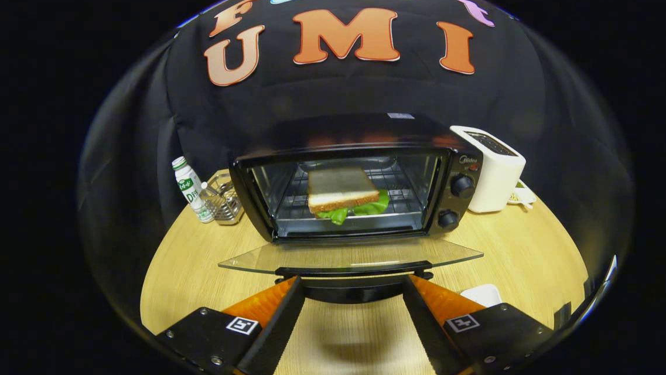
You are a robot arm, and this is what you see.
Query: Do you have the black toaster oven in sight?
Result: Yes.
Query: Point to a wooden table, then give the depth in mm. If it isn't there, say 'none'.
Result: (205,265), 292 millimeters
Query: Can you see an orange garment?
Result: No.
